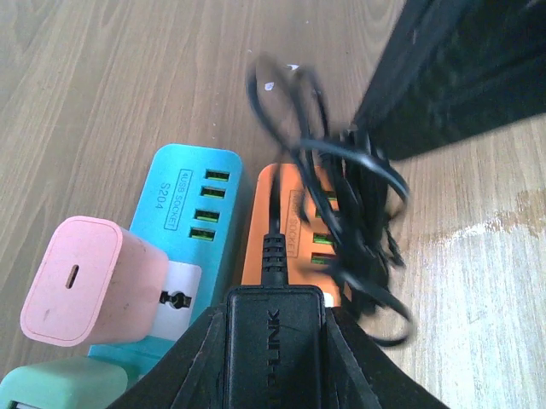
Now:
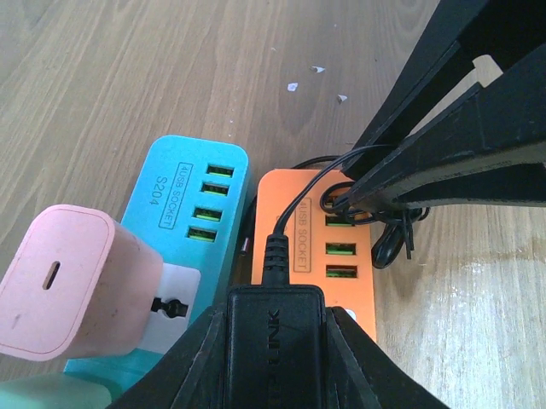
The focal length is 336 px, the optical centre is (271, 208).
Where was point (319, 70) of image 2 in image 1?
[293, 67]
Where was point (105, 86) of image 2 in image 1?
[96, 101]
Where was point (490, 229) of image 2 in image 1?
[459, 206]
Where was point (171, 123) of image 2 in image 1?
[159, 131]
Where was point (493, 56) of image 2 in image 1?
moved
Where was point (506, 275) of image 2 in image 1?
[474, 247]
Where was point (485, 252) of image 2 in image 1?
[454, 228]
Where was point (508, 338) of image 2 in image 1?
[475, 304]
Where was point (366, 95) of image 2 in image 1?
[339, 88]
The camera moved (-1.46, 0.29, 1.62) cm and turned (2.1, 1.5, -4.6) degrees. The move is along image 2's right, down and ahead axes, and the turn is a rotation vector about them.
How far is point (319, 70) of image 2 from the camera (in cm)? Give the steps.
In image 1: (293, 67)
Lens distortion: small
With the camera's turn undone = (293, 67) rotated by (-2.1, -1.5, 4.6) degrees = (294, 83)
Parallax in x = 294 - 319 = -25 px
Pixels from centre = 294 - 271 = 23 px
Depth = (focal length * move right - pixels from centre * move ahead) / parallax = (336 * (-1.46) - 23 * 1.62) / (-25) = (-490.56 - 37.26) / (-25) = -527.82 / (-25) = 21.1 cm
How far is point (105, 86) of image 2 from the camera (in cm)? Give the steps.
In image 1: (96, 101)
Lens distortion: small
With the camera's turn undone = (96, 101) rotated by (-2.1, -1.5, 4.6) degrees = (96, 99)
Parallax in y = 99 - 86 = 13 px
Pixels from centre = 99 - 208 = -109 px
Depth = (focal length * move down - pixels from centre * move ahead) / parallax = (336 * 0.29 - (-109) * 1.62) / 13 = (97.44 - (-176.58)) / 13 = 274.02 / 13 = 21.1 cm
